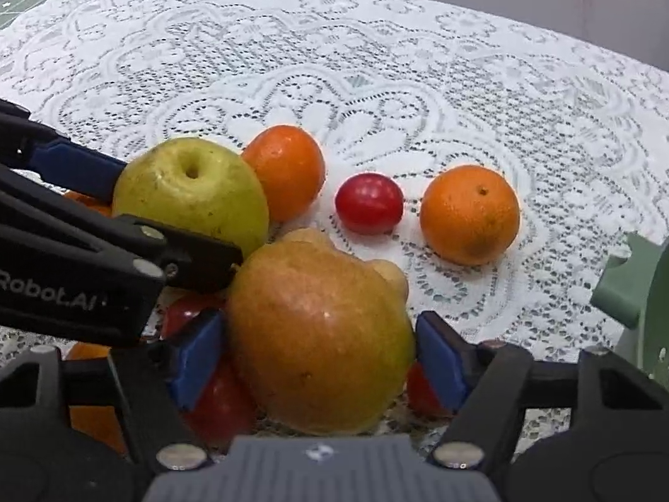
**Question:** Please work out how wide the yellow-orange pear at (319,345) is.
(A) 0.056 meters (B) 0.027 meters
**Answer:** (A) 0.056 meters

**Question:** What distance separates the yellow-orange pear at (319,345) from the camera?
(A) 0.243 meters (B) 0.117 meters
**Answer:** (B) 0.117 meters

